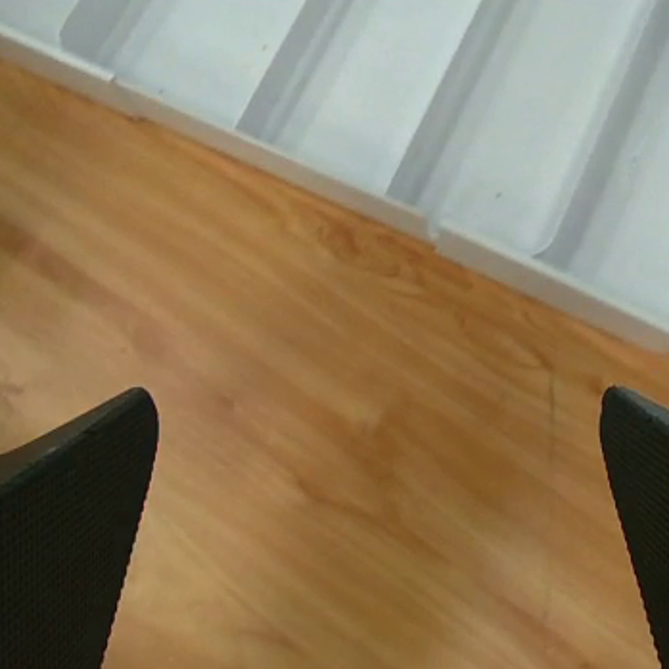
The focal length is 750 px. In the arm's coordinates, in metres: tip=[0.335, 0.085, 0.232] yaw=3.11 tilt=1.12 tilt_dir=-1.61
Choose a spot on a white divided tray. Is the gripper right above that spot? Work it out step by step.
White divided tray: at (455, 43)
Spot straight below the gripper: (378, 464)
Error right in the picture ≈ 0.041 m
Error up in the picture ≈ 0.221 m
Picture right, in the arm's axes = (cos(yaw), sin(yaw)) = (cos(3.11), sin(3.11)) = (-1.000, 0.032)
Picture up, in the arm's axes = (-sin(yaw), cos(yaw)) = (-0.032, -1.000)
Move = error right × picture right + error up × picture up = 0.041 × (-1.000, 0.032) + 0.221 × (-0.032, -1.000) = (-0.048, -0.220) m
Goal = tip + move = (0.335, 0.085) + (-0.048, -0.220) = (0.287, -0.135) m
Length of the move = √((-0.048)² + (-0.220)²) = 0.225 m
Lined up (within 0.02 m)? 0.225 ≥ 0.02, so no
